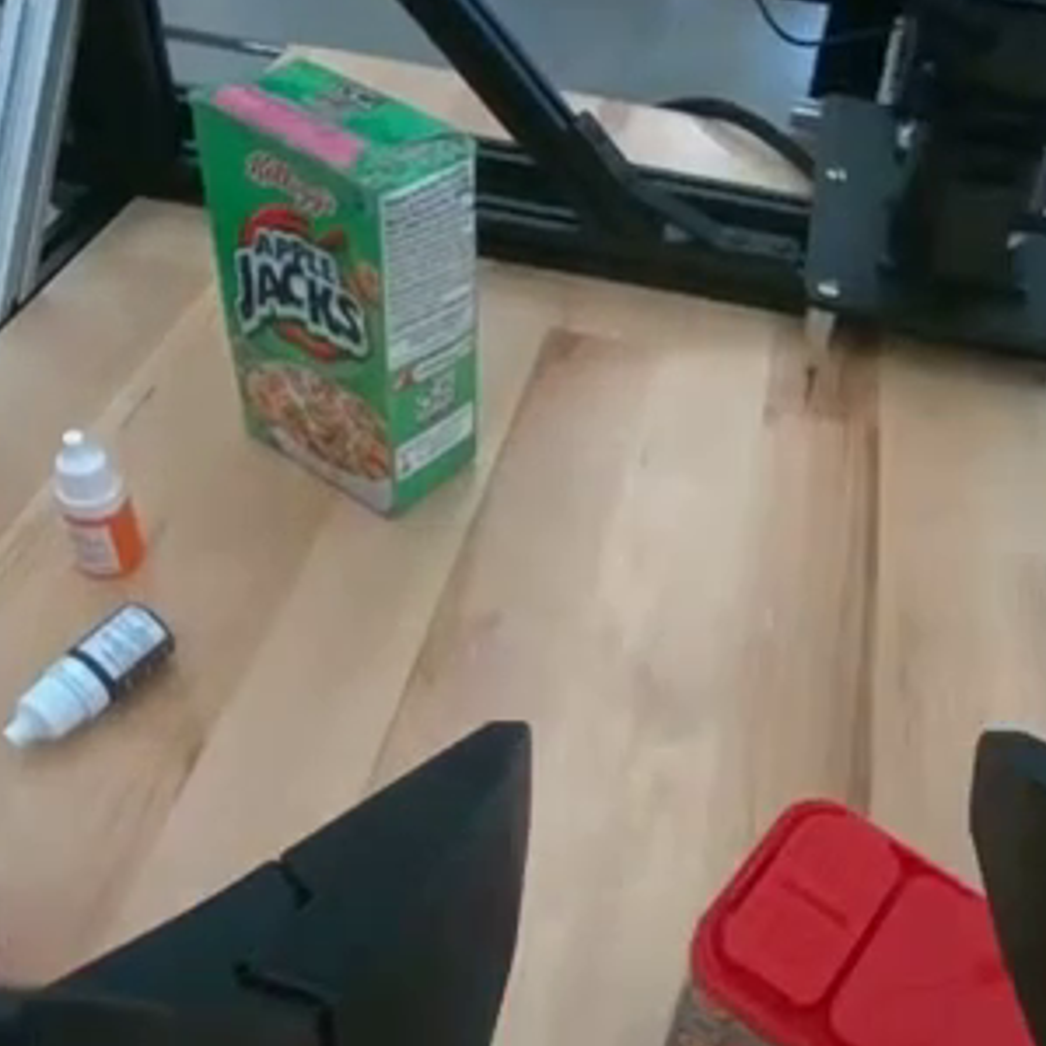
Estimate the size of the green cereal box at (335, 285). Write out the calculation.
Real size ≈ 12.5 cm
Endpoints: (335, 75), (335, 481)
Size in pixels = 481 − 75 = 406 px
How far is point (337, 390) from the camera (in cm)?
35.3
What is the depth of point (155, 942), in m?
0.064
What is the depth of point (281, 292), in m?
0.344
